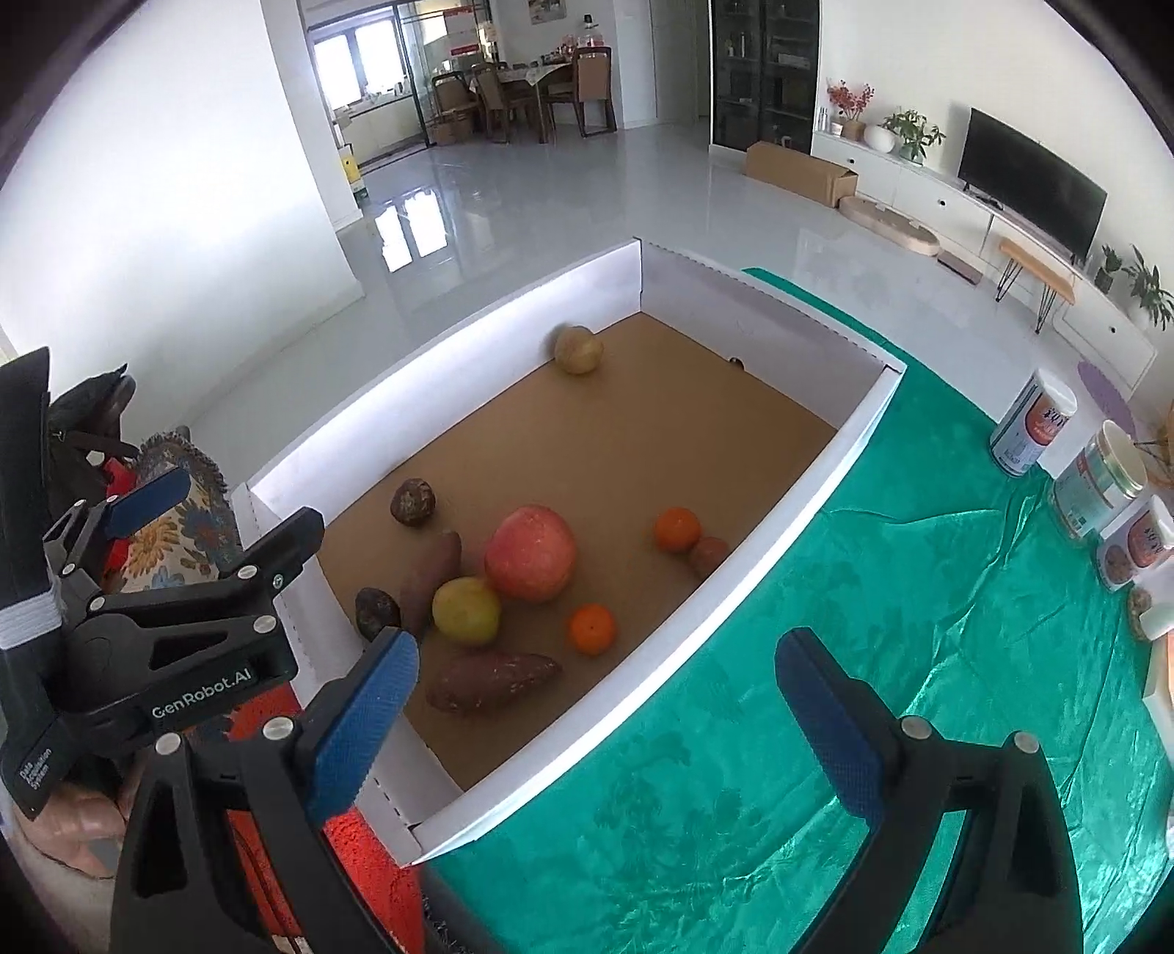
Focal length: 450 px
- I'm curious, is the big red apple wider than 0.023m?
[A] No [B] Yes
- [B]
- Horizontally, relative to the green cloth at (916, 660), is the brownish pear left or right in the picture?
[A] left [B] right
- [A]
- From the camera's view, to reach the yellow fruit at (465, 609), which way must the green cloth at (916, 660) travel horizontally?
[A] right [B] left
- [B]
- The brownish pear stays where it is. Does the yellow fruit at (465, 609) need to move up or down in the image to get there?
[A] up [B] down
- [A]
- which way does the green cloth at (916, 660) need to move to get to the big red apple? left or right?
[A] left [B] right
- [A]
